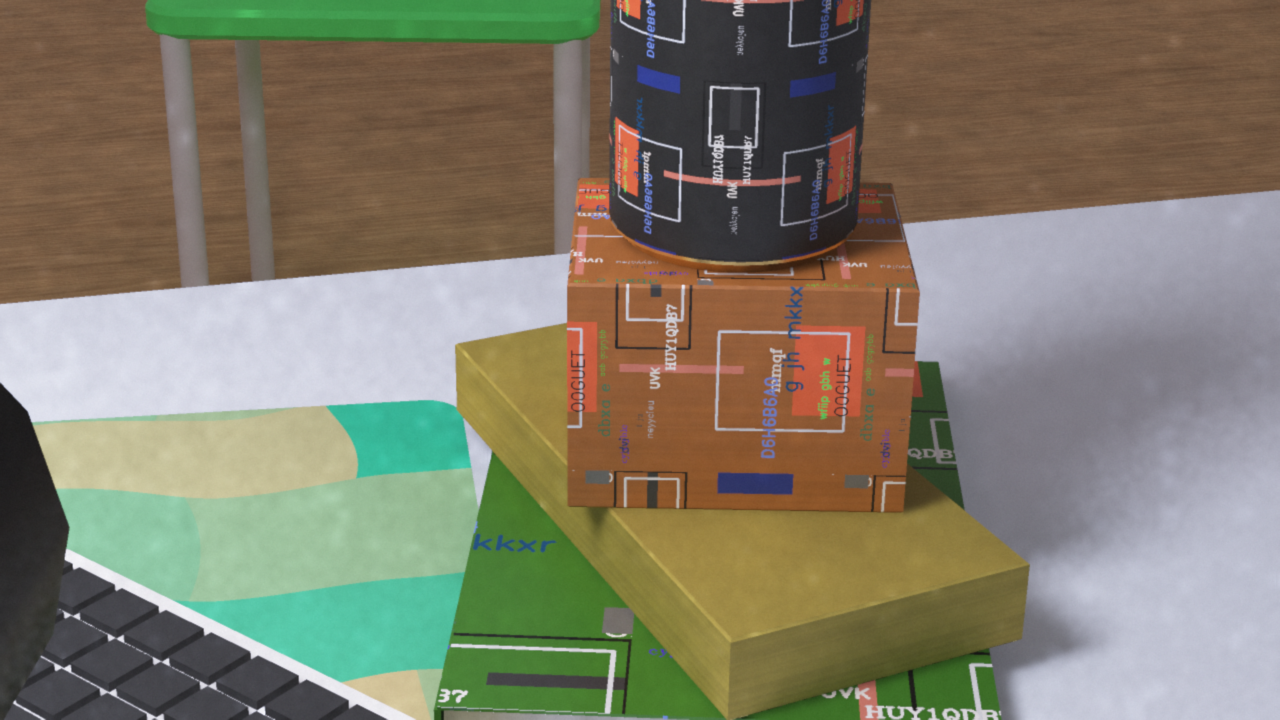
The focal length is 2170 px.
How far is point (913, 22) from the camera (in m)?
3.607
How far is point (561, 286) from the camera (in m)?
0.879
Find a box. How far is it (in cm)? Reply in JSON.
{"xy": [740, 372], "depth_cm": 62.3}
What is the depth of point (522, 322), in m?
0.847
